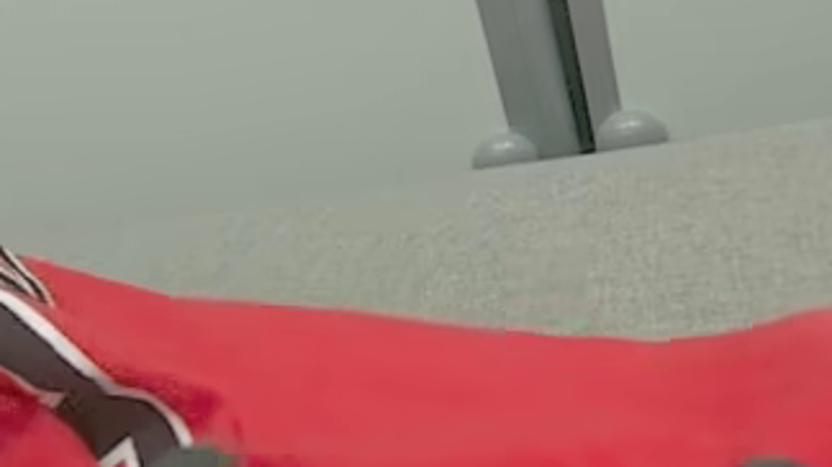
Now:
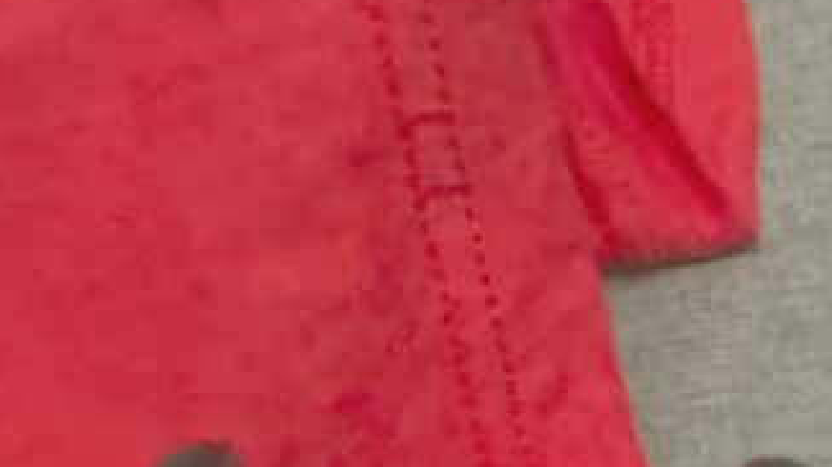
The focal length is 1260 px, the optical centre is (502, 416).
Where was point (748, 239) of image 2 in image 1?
out of view
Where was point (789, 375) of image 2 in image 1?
out of view
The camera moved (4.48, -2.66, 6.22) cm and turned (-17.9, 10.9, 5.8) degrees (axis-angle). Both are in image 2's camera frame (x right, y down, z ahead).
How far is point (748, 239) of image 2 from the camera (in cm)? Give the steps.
Same point in image 1: out of view, so can't triangulate
Depth ≈ 15.0 cm
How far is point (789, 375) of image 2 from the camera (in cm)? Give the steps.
Same point in image 1: out of view, so can't triangulate
Depth ≈ 14.2 cm
